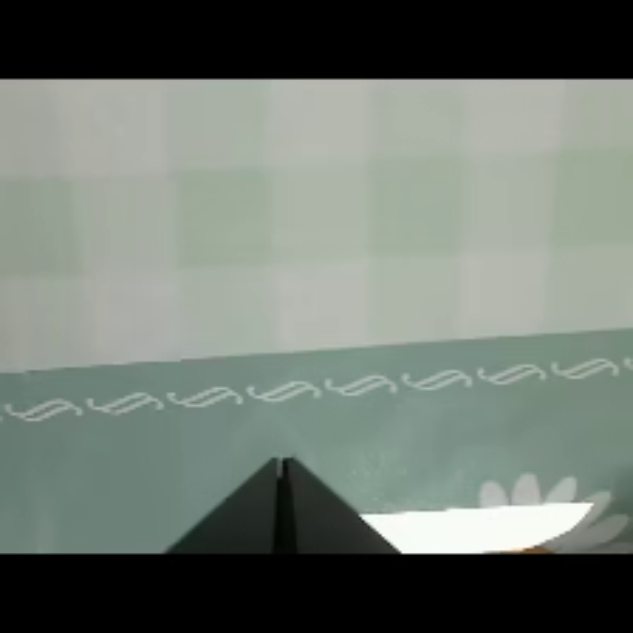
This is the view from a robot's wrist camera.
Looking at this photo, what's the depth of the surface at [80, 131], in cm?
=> 25.7 cm
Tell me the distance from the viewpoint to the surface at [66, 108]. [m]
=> 0.253 m
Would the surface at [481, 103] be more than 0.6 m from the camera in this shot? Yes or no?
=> No
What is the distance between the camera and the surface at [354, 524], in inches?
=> 5.7 in
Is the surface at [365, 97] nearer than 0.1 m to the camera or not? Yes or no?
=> No
